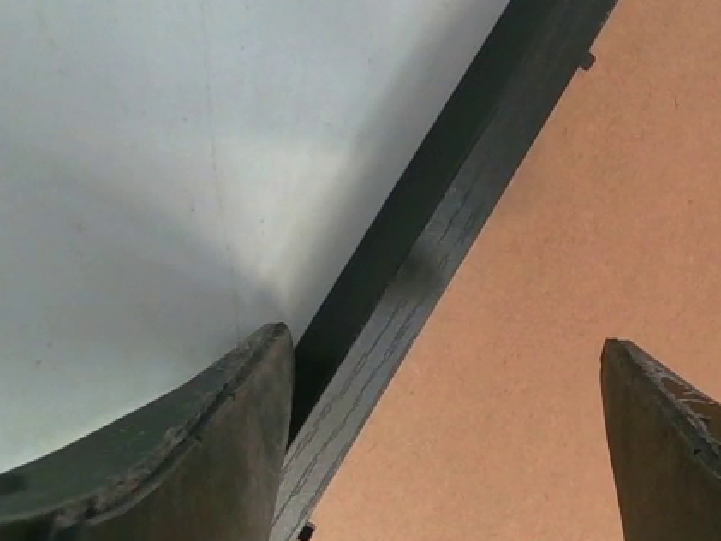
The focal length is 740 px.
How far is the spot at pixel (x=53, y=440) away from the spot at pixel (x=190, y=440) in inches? 2.1 inches.
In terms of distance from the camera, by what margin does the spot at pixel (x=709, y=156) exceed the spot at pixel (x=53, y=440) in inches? 2.9 inches.
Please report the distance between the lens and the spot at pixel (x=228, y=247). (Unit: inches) 5.7 inches.
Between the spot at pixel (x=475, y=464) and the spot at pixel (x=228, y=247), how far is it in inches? 3.6 inches.
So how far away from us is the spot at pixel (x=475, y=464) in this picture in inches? 7.6 inches.
